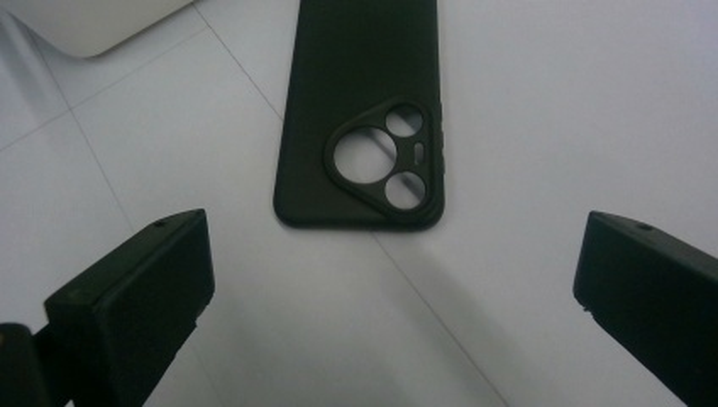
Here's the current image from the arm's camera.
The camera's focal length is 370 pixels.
sensor-to-spot at column 530, row 122 distance: 18 cm
the spot at column 497, row 68 depth from viewpoint: 19 cm
depth at the spot at column 690, row 253: 7 cm
the spot at column 452, row 92 depth (from camera): 19 cm
depth to the spot at column 693, row 43: 19 cm
the spot at column 414, row 150 depth value: 17 cm
